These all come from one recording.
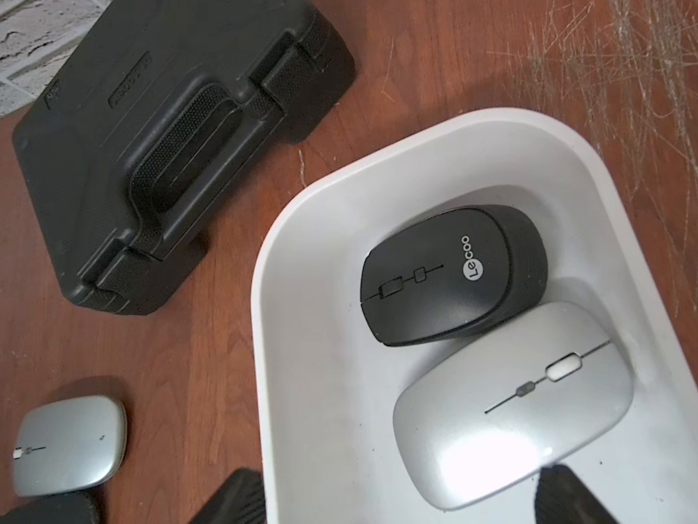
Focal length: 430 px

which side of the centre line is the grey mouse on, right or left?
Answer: left
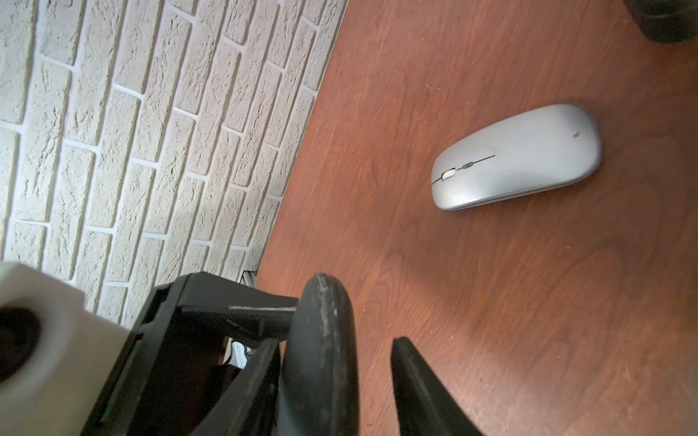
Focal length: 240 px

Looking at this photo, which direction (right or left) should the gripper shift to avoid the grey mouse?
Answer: left
